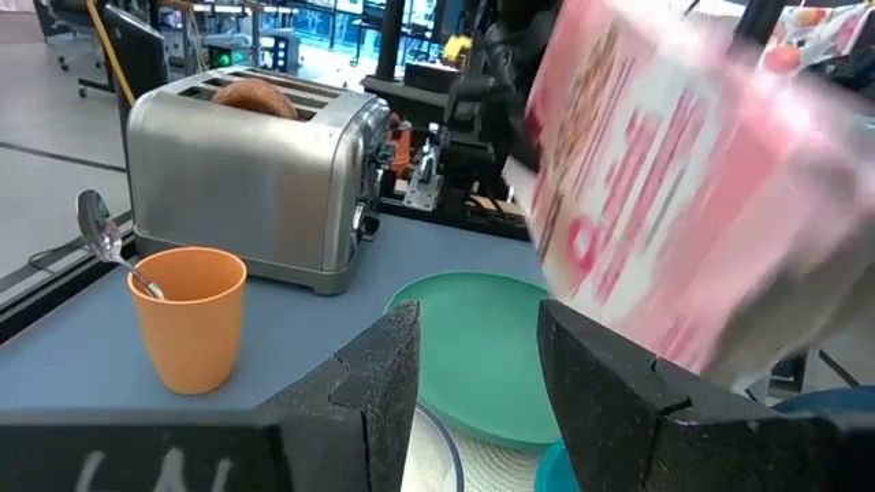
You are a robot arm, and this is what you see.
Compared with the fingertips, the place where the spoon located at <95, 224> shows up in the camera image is higher.
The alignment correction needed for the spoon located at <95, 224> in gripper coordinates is 0.243 metres left and 0.029 metres down.
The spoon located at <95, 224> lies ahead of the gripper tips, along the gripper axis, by 0.184 metres.
